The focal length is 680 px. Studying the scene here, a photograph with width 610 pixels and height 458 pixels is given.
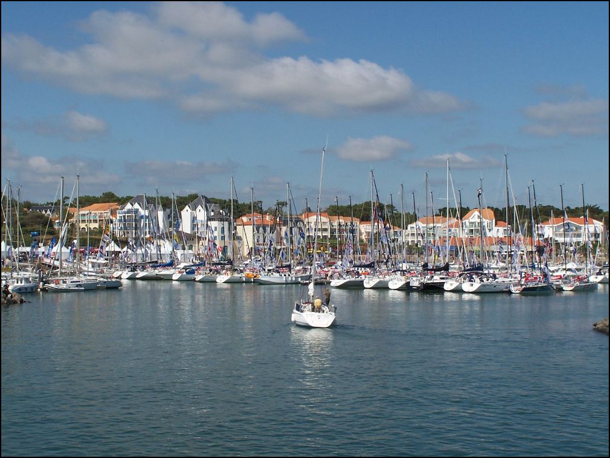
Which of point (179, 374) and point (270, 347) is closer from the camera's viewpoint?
point (179, 374)

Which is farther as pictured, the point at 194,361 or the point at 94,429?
the point at 194,361

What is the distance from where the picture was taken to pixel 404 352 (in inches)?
1602

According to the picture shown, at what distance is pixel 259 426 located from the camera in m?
26.5

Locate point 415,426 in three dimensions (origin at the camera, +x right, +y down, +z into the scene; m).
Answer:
(4.30, 7.71, 26.45)

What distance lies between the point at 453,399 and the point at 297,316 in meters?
21.8

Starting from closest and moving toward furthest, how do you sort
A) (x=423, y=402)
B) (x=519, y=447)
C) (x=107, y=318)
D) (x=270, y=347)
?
(x=519, y=447), (x=423, y=402), (x=270, y=347), (x=107, y=318)

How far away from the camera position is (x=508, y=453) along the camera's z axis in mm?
23531

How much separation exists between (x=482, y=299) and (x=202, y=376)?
43.2 metres

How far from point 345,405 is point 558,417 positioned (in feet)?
28.6

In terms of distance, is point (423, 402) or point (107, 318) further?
point (107, 318)

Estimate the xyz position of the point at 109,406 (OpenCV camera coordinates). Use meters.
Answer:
(-8.40, 7.60, 29.09)

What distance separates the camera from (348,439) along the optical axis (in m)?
25.0

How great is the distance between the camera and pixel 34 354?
39844 millimetres

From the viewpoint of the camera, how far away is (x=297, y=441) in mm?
24797

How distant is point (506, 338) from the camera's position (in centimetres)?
4494

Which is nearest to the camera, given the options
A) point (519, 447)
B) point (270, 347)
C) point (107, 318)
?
point (519, 447)

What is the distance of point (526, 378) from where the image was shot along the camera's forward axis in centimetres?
3334

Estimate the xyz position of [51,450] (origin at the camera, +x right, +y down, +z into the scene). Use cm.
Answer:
(-887, 775, 2377)

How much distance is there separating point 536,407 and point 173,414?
49.6ft

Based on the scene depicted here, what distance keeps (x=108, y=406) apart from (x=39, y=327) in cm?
2535

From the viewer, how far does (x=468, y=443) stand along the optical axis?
80.3 ft

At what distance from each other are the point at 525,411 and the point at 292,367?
43.2ft
